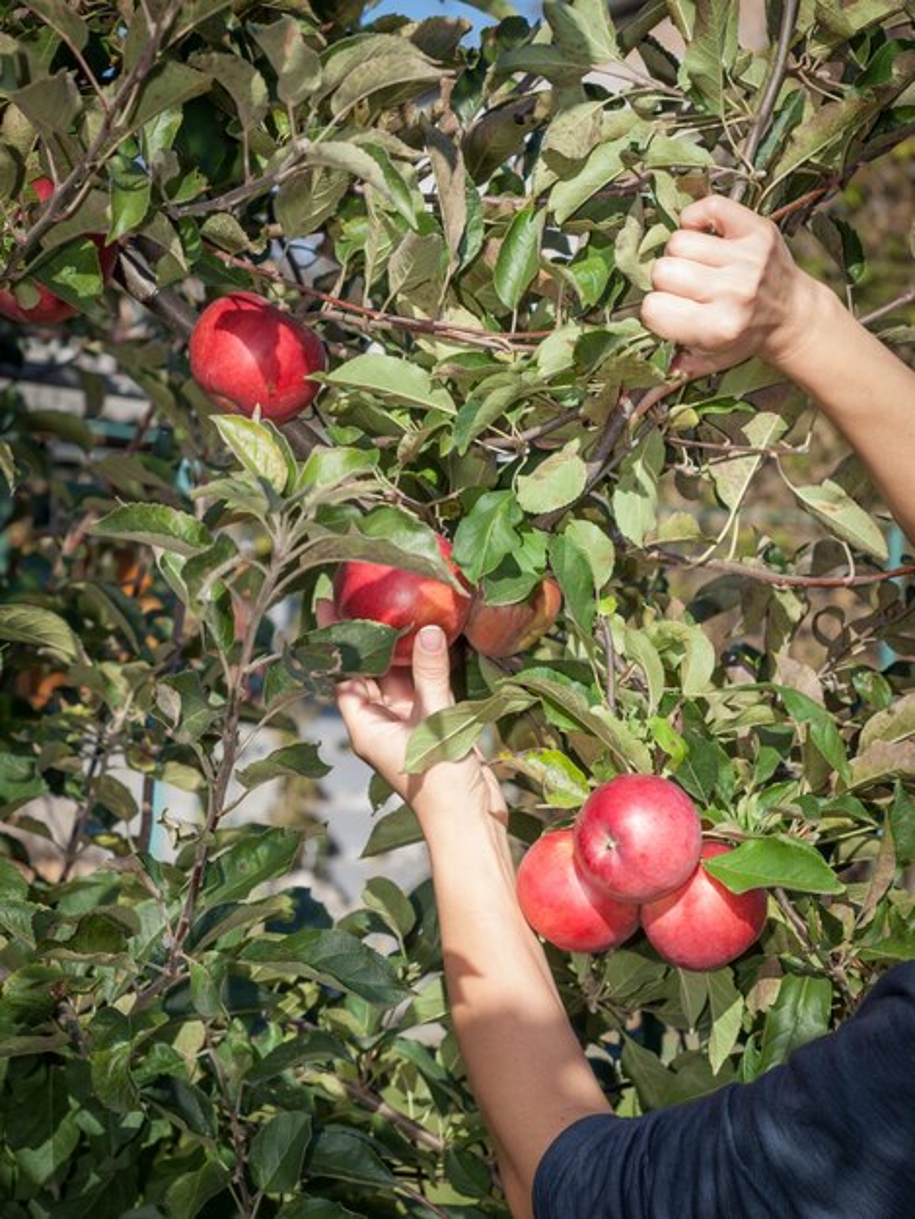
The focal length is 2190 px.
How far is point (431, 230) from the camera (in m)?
1.239
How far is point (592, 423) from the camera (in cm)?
124.6
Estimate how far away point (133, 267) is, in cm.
133.6
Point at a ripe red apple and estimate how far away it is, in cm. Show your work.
Location: (256, 357)
Edge pixels: (199, 318), (314, 396)
Apparent span = sqrt((314 - 199)^2 + (396 - 318)^2) = 139 px
True span ≈ 8.1 cm
Distance from the camera = focal length * true span / apparent span = 2190 * 8.1 / 139 = 127.6 cm
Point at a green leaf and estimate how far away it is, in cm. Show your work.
Location: (329, 962)
Edge pixels: (252, 941), (403, 988)
Apparent span = sqrt((403 - 252)^2 + (988 - 941)^2) = 158 px
True span ≈ 8.8 cm
Distance from the camera = focal length * true span / apparent span = 2190 * 8.8 / 158 = 122.0 cm
